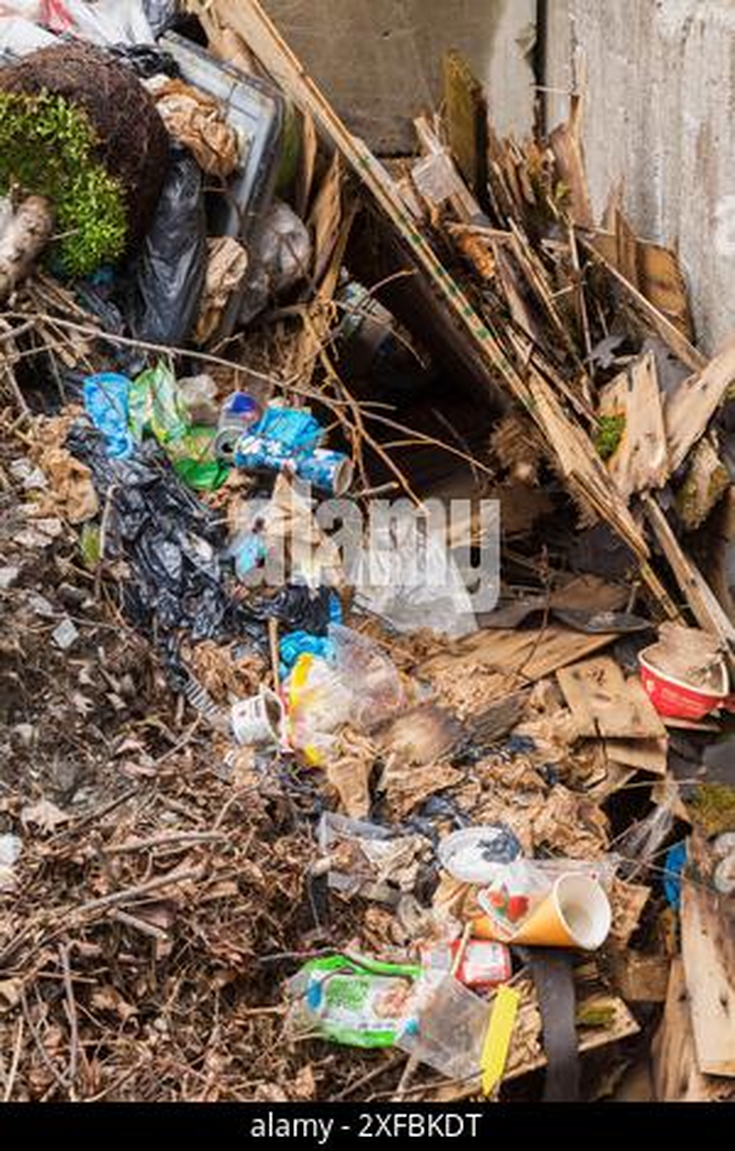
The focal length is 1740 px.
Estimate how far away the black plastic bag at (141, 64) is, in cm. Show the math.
Edge pixels: (109, 49), (181, 76)
Real size ~ 30.5 cm
Apparent size = sqrt((181 - 109)**2 + (76 - 49)**2) = 77 px
Distance = focal length * real size / apparent size = 1740 * 30.5 / 77 = 689.2 cm
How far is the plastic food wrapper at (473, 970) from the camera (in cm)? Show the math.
Edge pixels: (421, 963), (512, 964)
Real size ~ 25.3 cm
Apparent size = sqrt((512 - 421)**2 + (964 - 963)**2) = 91 px
Distance = focal length * real size / apparent size = 1740 * 25.3 / 91 = 483.8 cm
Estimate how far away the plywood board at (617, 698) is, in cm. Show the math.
Edge pixels: (557, 671), (664, 735)
Real size ~ 41.7 cm
Apparent size = sqrt((664 - 557)**2 + (735 - 671)**2) = 125 px
Distance = focal length * real size / apparent size = 1740 * 41.7 / 125 = 580.5 cm
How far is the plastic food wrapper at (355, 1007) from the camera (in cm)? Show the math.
Edge pixels: (288, 995), (415, 995)
Real size ~ 34.7 cm
Apparent size = 415 - 288 = 127 px
Distance = focal length * real size / apparent size = 1740 * 34.7 / 127 = 475.4 cm
